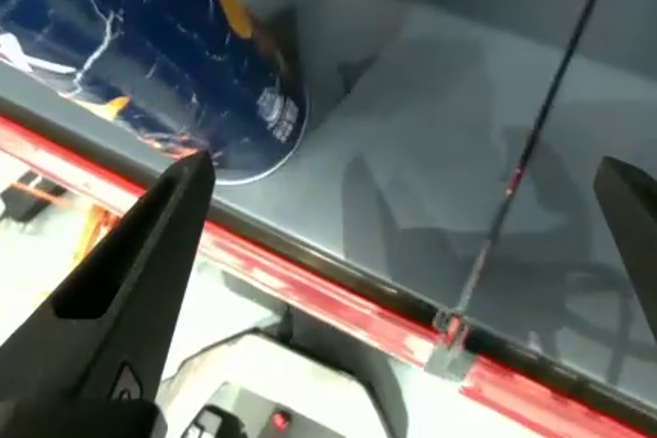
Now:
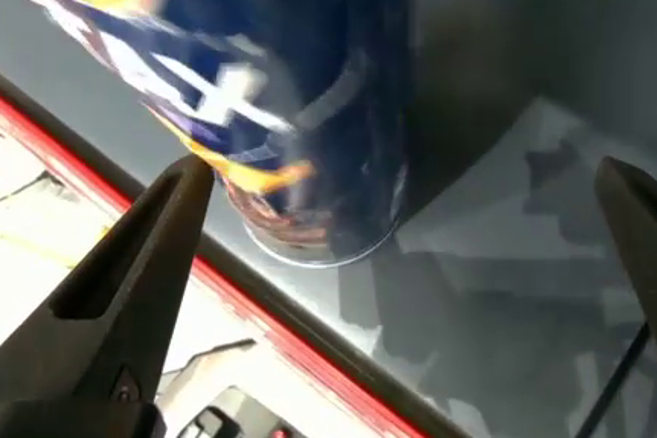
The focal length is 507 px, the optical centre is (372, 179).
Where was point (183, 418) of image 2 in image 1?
[183, 421]
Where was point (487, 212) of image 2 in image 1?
[378, 103]
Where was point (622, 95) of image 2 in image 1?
out of view
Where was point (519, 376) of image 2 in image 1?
[421, 229]
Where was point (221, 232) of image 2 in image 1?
[153, 161]
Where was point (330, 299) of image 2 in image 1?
[255, 199]
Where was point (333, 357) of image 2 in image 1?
[265, 246]
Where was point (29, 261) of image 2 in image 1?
[3, 303]
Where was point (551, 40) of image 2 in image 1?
out of view
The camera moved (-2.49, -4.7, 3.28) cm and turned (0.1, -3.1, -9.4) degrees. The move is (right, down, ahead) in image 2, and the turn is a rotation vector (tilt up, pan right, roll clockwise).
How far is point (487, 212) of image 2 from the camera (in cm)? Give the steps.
Same point in image 1: (378, 103)
Lens distortion: small
Without the rotation = (378, 103) rotated by (-0.1, 3.1, 9.4) degrees = (418, 108)
Shift in y = 108 − 212 = -104 px
Pixels from centre = 108 − 179 = -71 px
Depth = (focal length × move down − pixels from centre × move ahead) / shift = (507 × (-4.7) − (-71) × 3.28) / (-104) = (-2382.9 − (-232.88)) / (-104) = -2150.02 / (-104) = 20.7 cm
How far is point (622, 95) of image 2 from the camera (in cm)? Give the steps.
Same point in image 1: out of view, so can't triangulate
Depth by eye ≈ 21.2 cm
